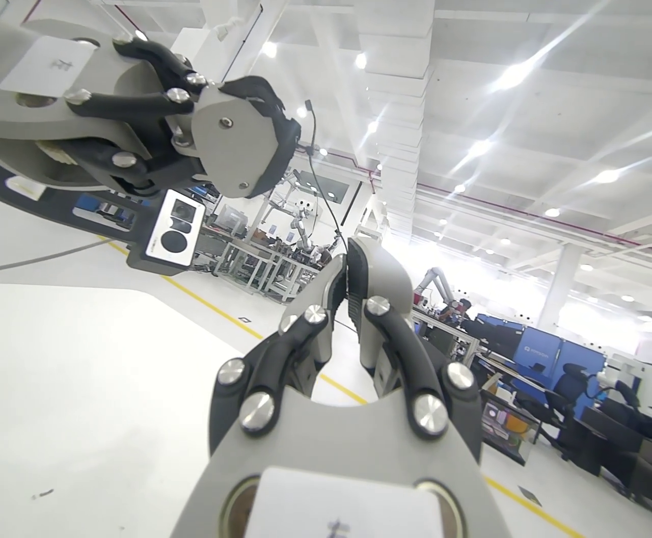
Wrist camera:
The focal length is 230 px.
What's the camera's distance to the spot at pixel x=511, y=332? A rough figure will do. 2.7 metres
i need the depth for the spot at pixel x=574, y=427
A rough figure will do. 2.8 metres
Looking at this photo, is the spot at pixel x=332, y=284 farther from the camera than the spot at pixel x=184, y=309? Nope
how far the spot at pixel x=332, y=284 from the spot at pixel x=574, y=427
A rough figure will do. 4.4 metres
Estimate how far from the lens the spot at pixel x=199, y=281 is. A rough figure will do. 3.2 metres
